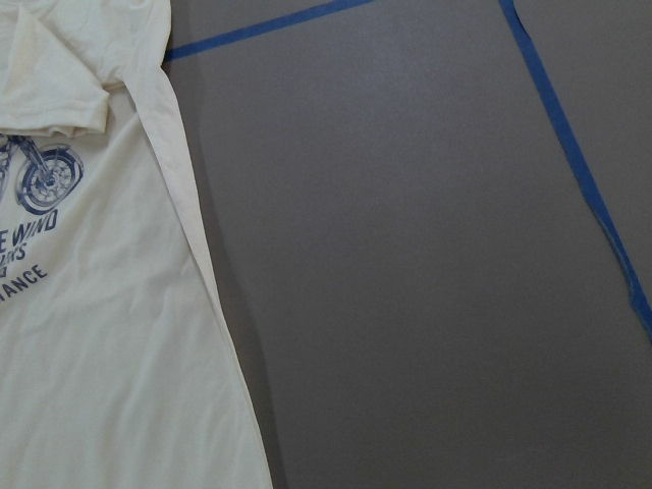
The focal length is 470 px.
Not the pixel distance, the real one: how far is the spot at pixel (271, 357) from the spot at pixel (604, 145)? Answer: 0.242 m
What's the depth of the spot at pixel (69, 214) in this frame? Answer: 0.317 m
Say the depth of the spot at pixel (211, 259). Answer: 0.304 m
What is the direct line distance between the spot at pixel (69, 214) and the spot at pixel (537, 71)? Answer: 0.326 m
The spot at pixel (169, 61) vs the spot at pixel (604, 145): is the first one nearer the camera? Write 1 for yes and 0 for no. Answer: 0
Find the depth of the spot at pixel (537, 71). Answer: 0.311 m
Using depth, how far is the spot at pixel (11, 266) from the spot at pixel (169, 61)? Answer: 0.181 m
